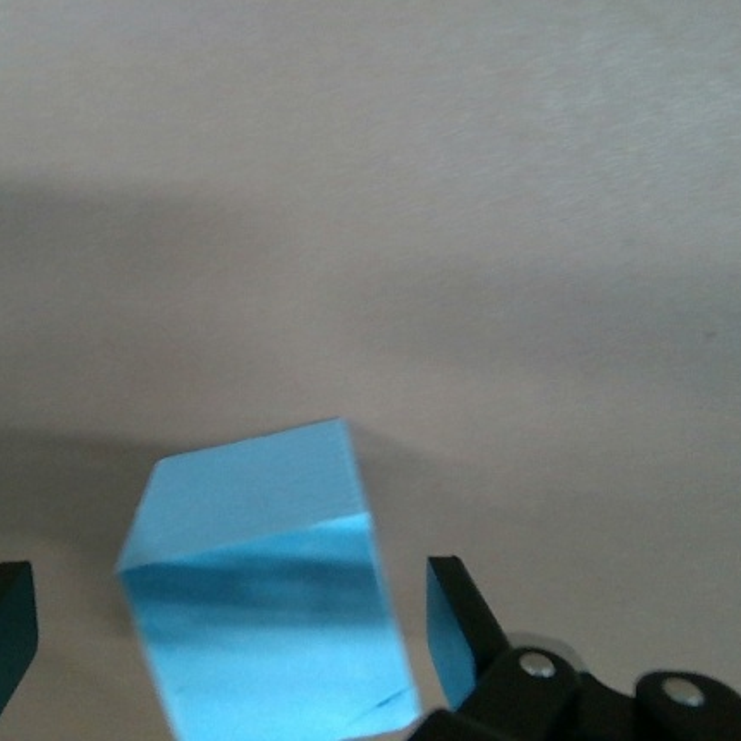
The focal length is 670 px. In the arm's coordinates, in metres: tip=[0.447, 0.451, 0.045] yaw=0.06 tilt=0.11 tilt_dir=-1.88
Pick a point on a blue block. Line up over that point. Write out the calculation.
Blue block: pixel (250, 573)
Going straight down, the gripper lands at: (232, 573)
Offset right in the picture ≈ 0.005 m
Offset up in the picture ≈ 0.007 m
Picture right, in the arm's axes = (cos(yaw), sin(yaw)) = (cos(0.06), sin(0.06)) = (0.998, 0.060)
Picture up, in the arm's axes = (-sin(yaw), cos(yaw)) = (-0.060, 0.998)
Move = offset right × picture right + offset up × picture up = 0.005 × (0.998, 0.060) + 0.007 × (-0.060, 0.998) = (0.005, 0.007) m
New position = tip + move = (0.447, 0.451) + (0.005, 0.007) = (0.452, 0.458) m
Distance to move = √(0.005² + 0.007²) = 0.009 m
Lined up already (within 0.02 m)? 0.009 < 0.02, so yes
